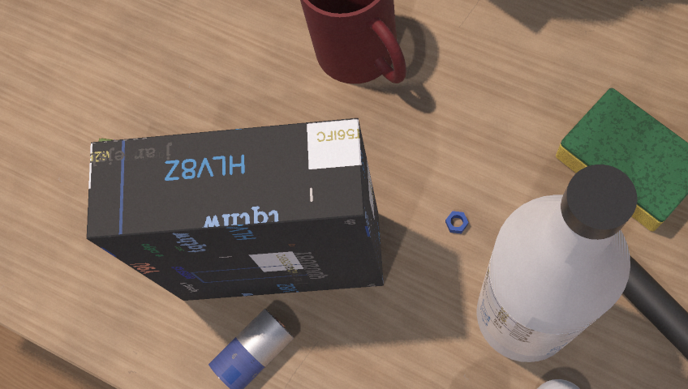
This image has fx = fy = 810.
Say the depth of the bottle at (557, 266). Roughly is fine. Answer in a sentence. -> The distance between the camera and the bottle at (557, 266) comes out to 42 cm.
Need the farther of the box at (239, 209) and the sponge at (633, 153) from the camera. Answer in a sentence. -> Comparing the sponge at (633, 153) and the box at (239, 209), the more distant object is the sponge.
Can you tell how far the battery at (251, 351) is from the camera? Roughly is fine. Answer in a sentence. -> The battery at (251, 351) is at a depth of 62 cm.
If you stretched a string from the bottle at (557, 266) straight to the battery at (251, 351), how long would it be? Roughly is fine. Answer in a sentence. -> Measured in 3D, the distance from the bottle at (557, 266) to the battery at (251, 351) is 28 cm.
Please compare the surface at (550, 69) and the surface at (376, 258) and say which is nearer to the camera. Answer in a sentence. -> Between the surface at (550, 69) and the surface at (376, 258), the one closer to the camera is the surface at (376, 258).
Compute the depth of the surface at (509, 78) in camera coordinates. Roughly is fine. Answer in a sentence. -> The surface at (509, 78) appears at a camera distance of 70 cm.
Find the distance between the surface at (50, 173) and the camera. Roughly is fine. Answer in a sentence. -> Relative to the camera, the surface at (50, 173) sits at a depth of 72 cm.
